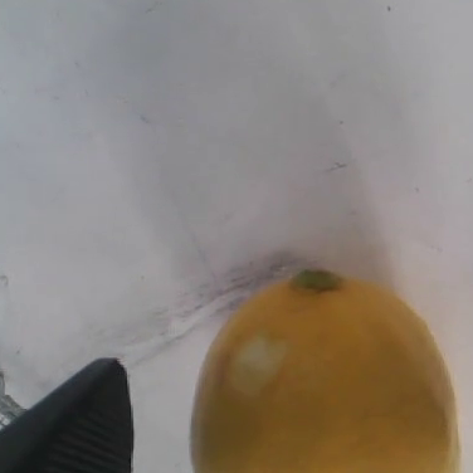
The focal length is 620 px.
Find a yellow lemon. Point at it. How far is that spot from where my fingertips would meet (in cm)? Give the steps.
Where the fingertips would meet: pixel (314, 401), depth ≈ 12.0 cm
Yellow lemon: pixel (326, 439), depth ≈ 10.4 cm
Ahead = object depth - fingertip depth = 10.4 - 12.0 = -1.6 cm
Right of the fingertips ≈ 0.2 cm
Down from the fingertips ≈ 0.2 cm
Total distance = sqrt(ahead^2 + right^2 + down^2) = sqrt((-1.6)^2 + 0.2^2 + 0.2^2) = 1.6 cm
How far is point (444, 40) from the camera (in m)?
0.137
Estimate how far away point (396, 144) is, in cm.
14.4
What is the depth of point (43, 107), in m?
0.173
